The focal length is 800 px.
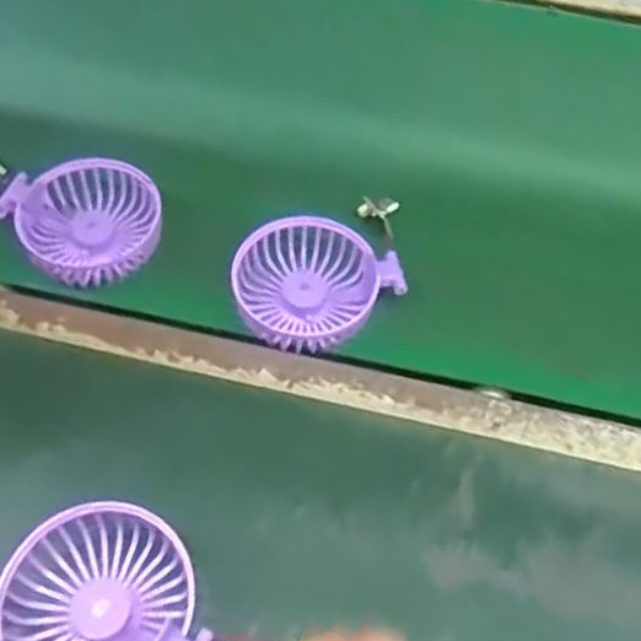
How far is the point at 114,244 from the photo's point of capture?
518 mm

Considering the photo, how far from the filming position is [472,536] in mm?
427

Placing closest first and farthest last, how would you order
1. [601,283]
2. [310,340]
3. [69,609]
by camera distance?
[69,609], [310,340], [601,283]

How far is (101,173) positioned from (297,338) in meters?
0.178

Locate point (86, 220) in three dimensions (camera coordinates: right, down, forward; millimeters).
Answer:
(-152, -65, 518)

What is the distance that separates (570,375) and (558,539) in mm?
195

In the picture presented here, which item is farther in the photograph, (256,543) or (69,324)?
(69,324)

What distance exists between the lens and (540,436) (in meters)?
0.463

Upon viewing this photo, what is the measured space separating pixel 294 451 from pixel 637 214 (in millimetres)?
316

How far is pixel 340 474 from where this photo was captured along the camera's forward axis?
17.45 inches

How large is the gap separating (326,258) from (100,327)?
14.7 centimetres

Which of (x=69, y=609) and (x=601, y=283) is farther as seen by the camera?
(x=601, y=283)

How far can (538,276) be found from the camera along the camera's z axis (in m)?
0.604

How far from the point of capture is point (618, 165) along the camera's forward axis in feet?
2.692

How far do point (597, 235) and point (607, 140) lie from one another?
0.888 feet

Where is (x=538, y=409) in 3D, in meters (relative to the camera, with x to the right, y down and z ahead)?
(0.128, 0.052, 0.473)

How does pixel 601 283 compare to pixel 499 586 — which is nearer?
pixel 499 586

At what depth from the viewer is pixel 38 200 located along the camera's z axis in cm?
51.4

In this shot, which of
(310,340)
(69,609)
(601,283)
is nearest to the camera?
(69,609)

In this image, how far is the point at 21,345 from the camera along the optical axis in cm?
45.3

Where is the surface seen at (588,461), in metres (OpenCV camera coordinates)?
(0.151, 0.079, 0.457)

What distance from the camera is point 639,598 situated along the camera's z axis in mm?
416

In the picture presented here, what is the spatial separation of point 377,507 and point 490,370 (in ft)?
0.713
